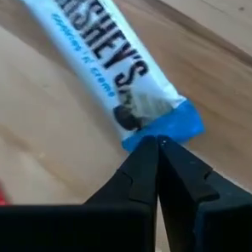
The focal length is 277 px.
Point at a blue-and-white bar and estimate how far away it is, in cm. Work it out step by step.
Location: (102, 54)
Endpoints: (73, 68), (130, 26)
Span in the image = sqrt((130 - 73)^2 + (68 - 26)^2) = 71 px
True span ≈ 2.7 cm
Depth = focal length * true span / span in the image = 277 * 2.7 / 71 = 10.5 cm
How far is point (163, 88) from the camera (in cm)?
10.2
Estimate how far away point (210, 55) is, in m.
0.102
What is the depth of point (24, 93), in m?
0.129
